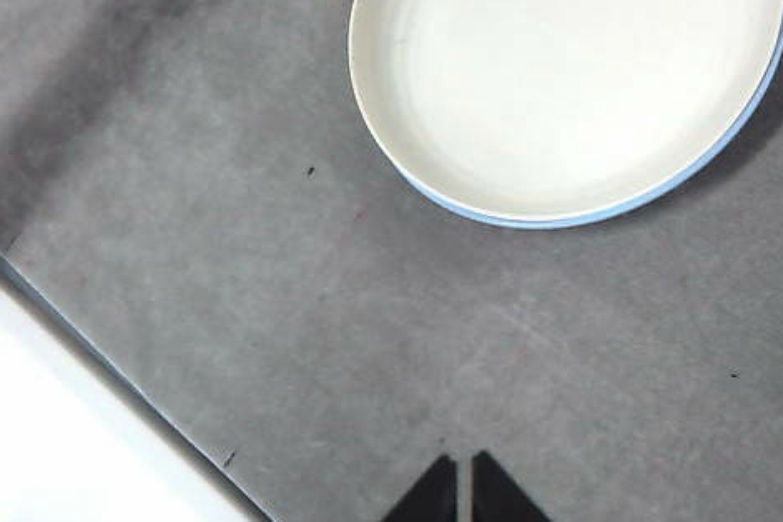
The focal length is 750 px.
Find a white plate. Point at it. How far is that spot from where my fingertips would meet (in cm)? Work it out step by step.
Where the fingertips would meet: at (466, 478), depth: about 12.3 cm
White plate: at (556, 59), depth: about 37.1 cm
Ahead = object depth - fingertip depth = 37.1 - 12.3 = 24.8 cm
Right of the fingertips: about 4.6 cm
Down from the fingertips: about -14.8 cm
Distance = sqrt(ahead^2 + right^2 + down^2) = sqrt(24.8^2 + 4.6^2 + (-14.8)^2) = 29.2 cm
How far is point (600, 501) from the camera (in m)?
0.314
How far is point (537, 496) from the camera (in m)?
0.324
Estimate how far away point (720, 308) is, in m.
0.318
